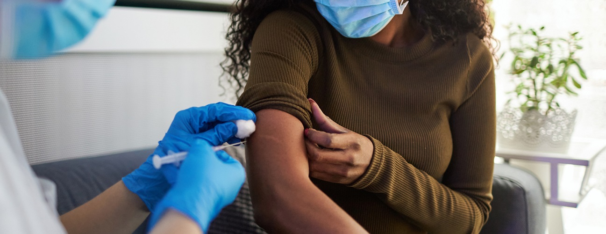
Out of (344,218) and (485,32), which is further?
(485,32)

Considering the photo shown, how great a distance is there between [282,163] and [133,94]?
0.97m

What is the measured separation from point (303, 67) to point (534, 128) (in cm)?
128

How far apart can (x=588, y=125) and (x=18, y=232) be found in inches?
90.3

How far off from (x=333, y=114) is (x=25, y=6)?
664 mm

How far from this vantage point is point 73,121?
146cm

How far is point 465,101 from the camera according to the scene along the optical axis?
119cm

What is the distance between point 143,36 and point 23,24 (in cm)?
103

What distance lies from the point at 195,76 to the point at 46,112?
1.87 feet

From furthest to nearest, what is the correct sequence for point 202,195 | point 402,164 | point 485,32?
point 485,32 > point 402,164 > point 202,195

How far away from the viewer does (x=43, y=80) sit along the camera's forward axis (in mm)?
1364

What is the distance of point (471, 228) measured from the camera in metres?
1.17

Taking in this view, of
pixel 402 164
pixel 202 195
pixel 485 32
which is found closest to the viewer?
pixel 202 195

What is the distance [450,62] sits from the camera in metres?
1.18

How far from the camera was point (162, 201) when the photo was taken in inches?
24.7

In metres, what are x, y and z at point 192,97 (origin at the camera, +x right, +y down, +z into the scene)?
(-0.45, -0.08, 1.82)

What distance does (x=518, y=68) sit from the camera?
6.25 feet

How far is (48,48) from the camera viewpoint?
1.94 ft

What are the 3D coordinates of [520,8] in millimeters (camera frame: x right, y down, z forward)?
(1057, -528, 2160)

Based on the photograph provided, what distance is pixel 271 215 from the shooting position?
82cm

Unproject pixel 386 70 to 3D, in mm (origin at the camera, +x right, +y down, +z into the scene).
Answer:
(211, -118, 1128)

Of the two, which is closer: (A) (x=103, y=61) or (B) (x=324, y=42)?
(B) (x=324, y=42)

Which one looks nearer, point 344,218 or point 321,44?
point 344,218
